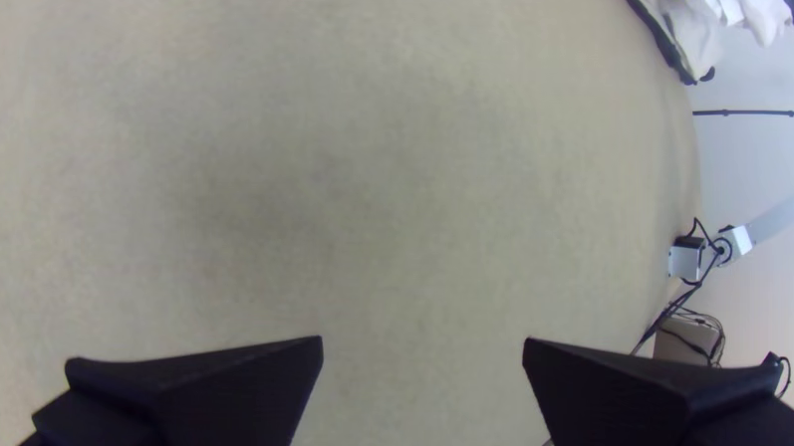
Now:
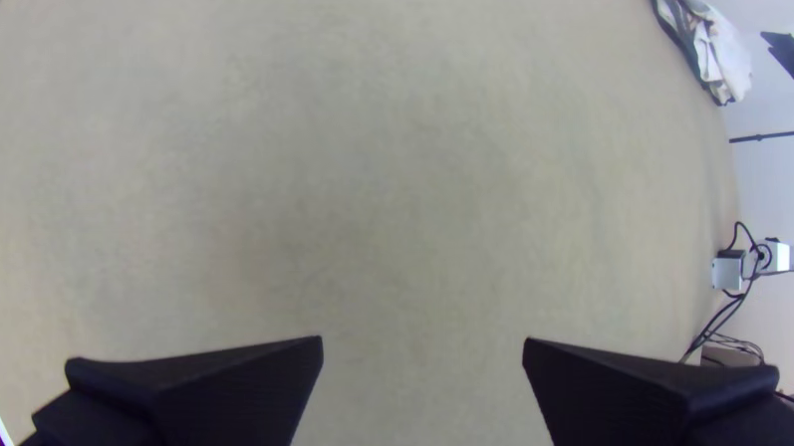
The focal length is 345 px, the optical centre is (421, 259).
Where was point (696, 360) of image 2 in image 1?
[652, 344]
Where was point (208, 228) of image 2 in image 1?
[127, 304]
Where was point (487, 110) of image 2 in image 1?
[414, 126]
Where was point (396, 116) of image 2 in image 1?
[304, 153]
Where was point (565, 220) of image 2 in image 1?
[504, 239]
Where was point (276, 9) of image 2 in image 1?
[167, 36]
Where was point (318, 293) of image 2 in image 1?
hidden
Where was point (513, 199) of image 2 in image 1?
[443, 227]
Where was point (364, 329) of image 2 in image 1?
hidden
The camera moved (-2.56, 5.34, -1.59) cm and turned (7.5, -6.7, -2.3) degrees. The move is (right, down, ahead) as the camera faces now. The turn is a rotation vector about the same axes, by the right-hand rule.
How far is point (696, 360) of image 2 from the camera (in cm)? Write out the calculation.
Match in image 1: (652, 344)
Lens distortion: too large to triangulate
Depth by eye ≈ 43.2 cm
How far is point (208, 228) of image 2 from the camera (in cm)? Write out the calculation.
Match in image 1: (127, 304)
Lens distortion: too large to triangulate
Depth by eye ≈ 16.3 cm
